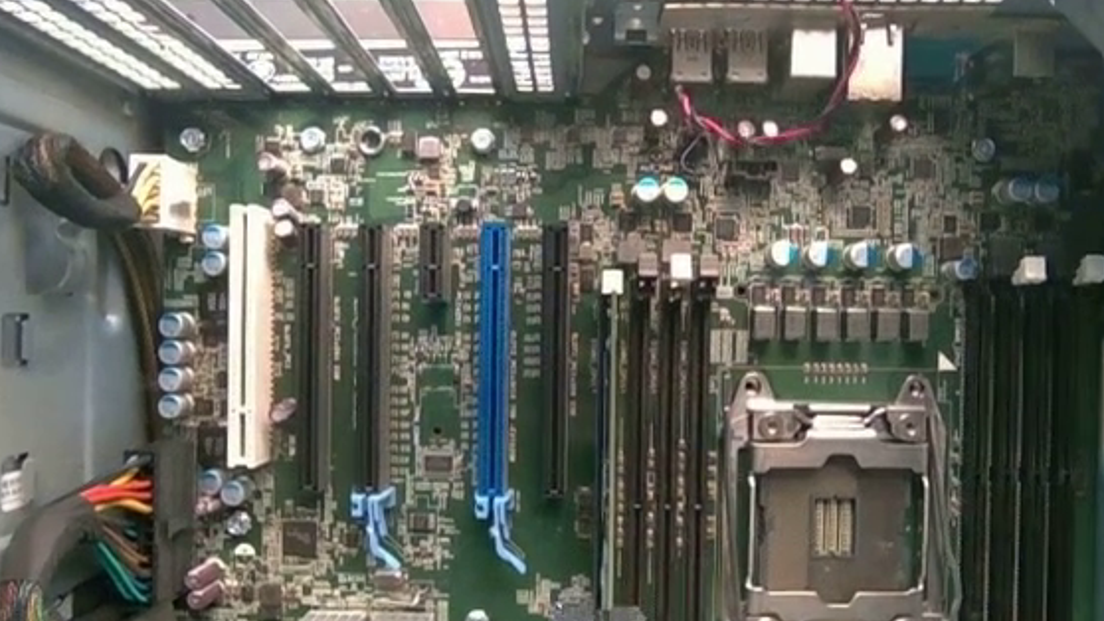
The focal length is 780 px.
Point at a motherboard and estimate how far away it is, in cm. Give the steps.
Position in the image: (521, 370)
Endpoints: (162, 405), (1095, 420)
Size in pixels = √((1095 - 162)² + (420 - 405)²) = 933 px
True size ≈ 32.2 cm
Depth = focal length · true size / size in pixels = 780 · 32.2 / 933 = 26.9 cm
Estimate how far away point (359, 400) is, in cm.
26.5
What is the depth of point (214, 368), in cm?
27.1
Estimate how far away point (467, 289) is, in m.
0.270
